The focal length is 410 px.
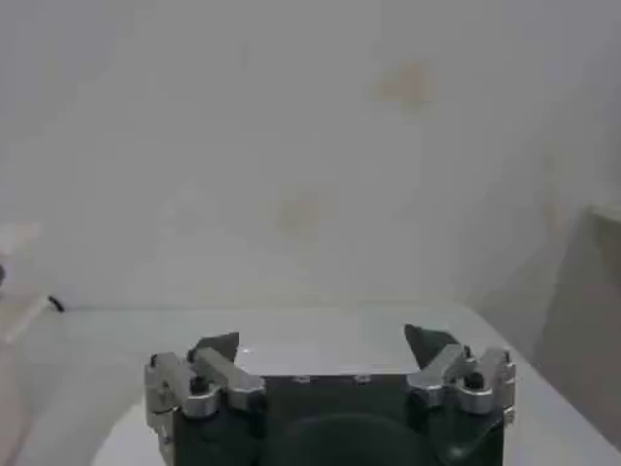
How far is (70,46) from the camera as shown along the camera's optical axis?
0.528m

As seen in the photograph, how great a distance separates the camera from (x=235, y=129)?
568mm

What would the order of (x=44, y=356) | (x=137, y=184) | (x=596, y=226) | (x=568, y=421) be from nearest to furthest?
1. (x=568, y=421)
2. (x=44, y=356)
3. (x=137, y=184)
4. (x=596, y=226)

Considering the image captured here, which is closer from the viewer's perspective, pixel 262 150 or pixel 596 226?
pixel 262 150

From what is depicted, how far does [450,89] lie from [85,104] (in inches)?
19.61

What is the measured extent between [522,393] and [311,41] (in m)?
0.487

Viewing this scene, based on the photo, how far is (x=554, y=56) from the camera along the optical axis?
22.53 inches

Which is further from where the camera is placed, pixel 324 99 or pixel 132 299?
pixel 132 299

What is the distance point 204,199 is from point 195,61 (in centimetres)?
18.4

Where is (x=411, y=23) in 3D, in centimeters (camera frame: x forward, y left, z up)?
(54.7, -13.3, 27.6)

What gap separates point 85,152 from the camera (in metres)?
0.563

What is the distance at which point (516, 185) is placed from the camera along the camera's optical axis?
61.6 cm

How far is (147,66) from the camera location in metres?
0.540

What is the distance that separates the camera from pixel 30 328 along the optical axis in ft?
1.845

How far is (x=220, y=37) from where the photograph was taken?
1.759ft

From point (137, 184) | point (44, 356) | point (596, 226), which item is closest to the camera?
point (44, 356)

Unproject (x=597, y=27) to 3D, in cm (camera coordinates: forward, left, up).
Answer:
(56.7, -39.1, 28.0)

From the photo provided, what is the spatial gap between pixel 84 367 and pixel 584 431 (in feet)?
1.713

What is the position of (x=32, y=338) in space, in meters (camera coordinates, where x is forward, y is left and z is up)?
(0.535, 0.371, -0.141)

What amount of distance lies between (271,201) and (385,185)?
166 millimetres

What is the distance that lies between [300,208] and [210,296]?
193mm

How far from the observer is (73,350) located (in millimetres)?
510

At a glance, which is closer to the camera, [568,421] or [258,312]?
[568,421]
